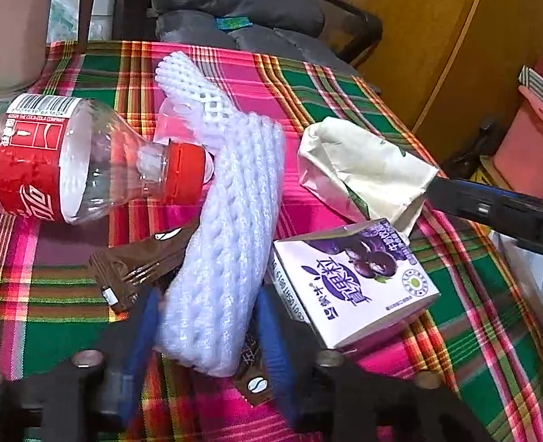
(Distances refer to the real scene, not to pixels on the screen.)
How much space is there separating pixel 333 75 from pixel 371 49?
425 mm

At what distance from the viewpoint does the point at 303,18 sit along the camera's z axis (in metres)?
0.687

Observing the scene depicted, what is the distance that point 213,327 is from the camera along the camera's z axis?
0.325ft

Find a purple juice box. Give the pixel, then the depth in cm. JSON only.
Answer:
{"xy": [358, 283], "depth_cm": 13.3}

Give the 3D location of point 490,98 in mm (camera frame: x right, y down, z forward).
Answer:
(485, -247, 582)

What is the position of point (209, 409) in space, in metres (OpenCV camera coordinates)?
(-0.020, 0.071, 0.113)

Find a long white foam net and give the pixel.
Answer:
(231, 238)

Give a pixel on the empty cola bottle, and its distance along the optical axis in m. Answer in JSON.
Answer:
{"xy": [49, 161], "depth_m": 0.107}

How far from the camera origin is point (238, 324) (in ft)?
0.342

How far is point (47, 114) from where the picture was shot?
10.9 centimetres

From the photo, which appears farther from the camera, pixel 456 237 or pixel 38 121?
pixel 456 237

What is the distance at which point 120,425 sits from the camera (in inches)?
2.36

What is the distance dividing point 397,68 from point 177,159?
0.652m

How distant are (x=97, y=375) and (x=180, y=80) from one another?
0.205 meters

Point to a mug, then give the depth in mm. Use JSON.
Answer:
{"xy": [8, 6], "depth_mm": 145}

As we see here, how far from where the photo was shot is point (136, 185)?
0.138 metres

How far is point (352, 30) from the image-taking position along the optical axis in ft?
2.242

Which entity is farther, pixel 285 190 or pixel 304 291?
pixel 285 190

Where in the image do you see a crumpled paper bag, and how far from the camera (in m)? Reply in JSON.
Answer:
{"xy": [363, 167], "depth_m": 0.201}

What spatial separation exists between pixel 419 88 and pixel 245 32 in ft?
1.151

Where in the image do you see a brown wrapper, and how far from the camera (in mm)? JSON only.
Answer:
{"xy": [137, 266], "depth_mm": 129}

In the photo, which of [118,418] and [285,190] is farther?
[285,190]

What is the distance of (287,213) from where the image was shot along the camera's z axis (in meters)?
0.200
